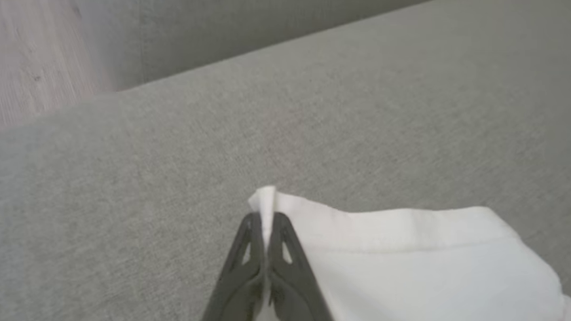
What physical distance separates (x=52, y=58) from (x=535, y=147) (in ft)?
2.49

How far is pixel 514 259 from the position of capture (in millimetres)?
144

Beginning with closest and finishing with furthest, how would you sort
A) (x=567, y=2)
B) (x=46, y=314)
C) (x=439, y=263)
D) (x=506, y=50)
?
1. (x=46, y=314)
2. (x=439, y=263)
3. (x=506, y=50)
4. (x=567, y=2)

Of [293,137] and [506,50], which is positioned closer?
[293,137]

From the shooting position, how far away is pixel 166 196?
0.472 feet

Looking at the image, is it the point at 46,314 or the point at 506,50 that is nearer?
the point at 46,314

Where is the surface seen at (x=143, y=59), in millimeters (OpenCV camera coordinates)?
(-148, -104, 334)

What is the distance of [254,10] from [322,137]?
0.22m

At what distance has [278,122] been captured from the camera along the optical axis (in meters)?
0.18

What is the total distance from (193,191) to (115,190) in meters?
0.04

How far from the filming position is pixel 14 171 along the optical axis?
0.14 m

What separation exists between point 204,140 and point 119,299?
0.09 m

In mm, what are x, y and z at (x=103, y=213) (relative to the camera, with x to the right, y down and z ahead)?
(-82, 23, 136)

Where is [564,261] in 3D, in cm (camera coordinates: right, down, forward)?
(13.4, 4.8, 15.3)

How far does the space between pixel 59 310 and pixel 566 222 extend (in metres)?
0.24

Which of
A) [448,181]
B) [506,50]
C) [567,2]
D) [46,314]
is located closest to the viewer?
[46,314]

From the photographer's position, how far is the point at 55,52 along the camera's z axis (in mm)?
621

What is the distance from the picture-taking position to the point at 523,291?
0.13m

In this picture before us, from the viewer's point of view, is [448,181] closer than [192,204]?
No

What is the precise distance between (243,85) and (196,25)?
0.531ft

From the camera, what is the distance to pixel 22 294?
0.11 meters

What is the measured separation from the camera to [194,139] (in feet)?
0.54

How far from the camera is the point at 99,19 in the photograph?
0.34 meters
